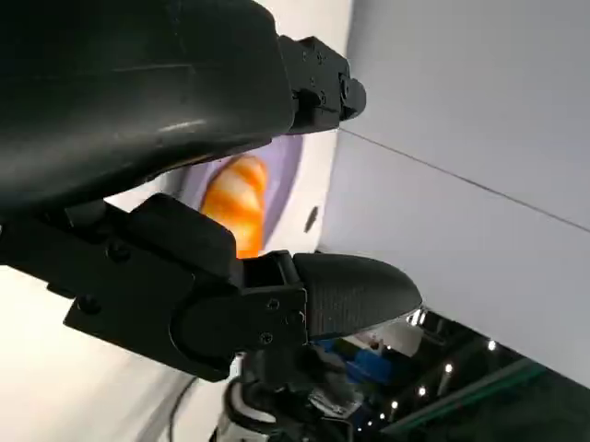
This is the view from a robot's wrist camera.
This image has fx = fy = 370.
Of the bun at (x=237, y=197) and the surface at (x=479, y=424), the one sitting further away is the surface at (x=479, y=424).
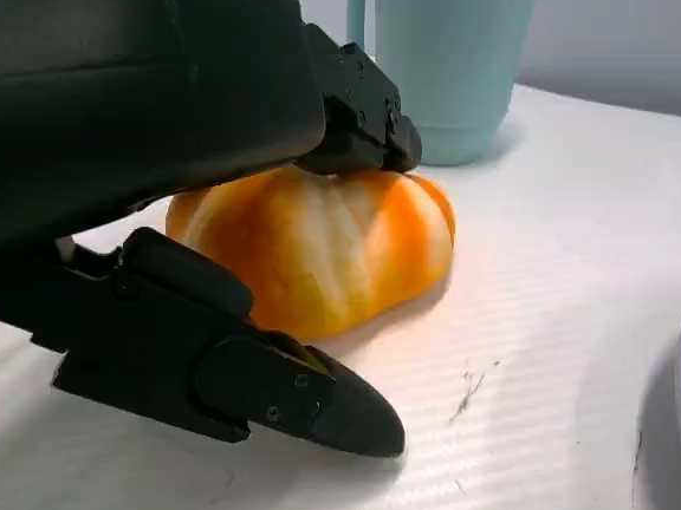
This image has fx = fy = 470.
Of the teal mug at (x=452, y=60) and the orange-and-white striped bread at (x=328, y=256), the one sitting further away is the teal mug.
